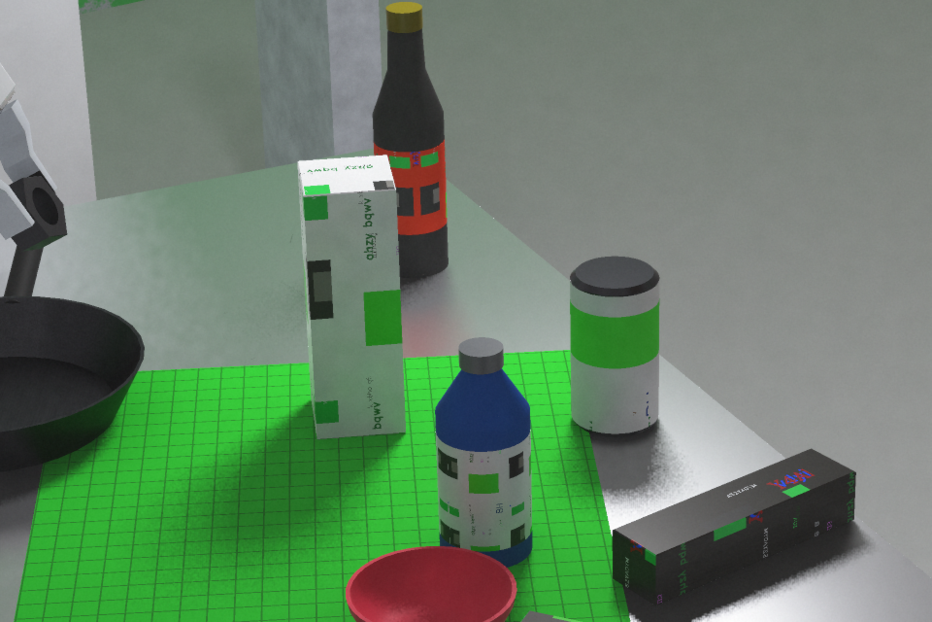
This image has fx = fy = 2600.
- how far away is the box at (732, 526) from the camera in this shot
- 1.74 metres
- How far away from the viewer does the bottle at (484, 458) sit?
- 1.73 metres
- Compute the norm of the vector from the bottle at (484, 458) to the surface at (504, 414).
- 0.03 metres
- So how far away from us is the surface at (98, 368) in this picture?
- 2.05 metres
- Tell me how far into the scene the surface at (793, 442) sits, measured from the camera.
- 3.46 metres
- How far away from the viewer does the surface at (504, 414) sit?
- 1.73 metres
